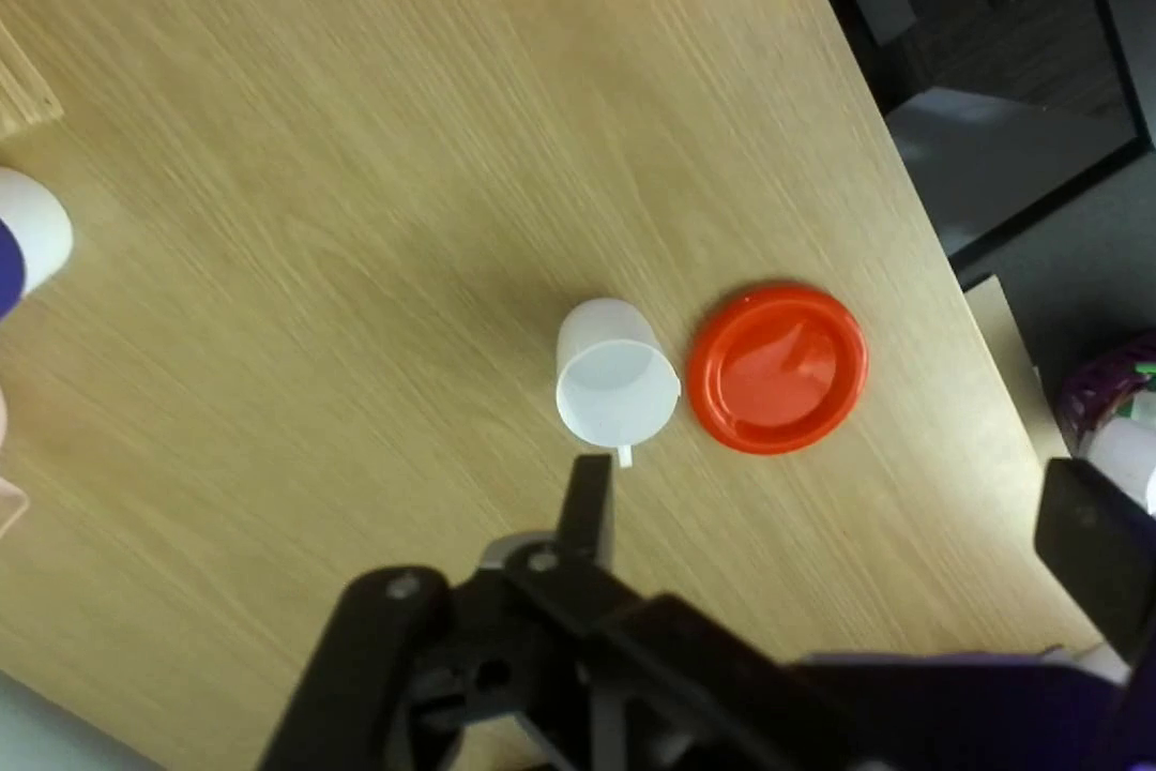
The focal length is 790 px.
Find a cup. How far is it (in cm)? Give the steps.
Location: (615, 373)
Endpoints: (558, 332), (666, 422)
Size in pixels = sqrt((666 - 558)**2 + (422 - 332)**2) = 141 px
Physical size ~ 9.0 cm
Distance = focal length * physical size / size in pixels = 790 * 9.0 / 141 = 50.4 cm
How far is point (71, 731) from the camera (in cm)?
60.3
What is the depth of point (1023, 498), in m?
0.67
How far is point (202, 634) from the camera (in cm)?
58.7
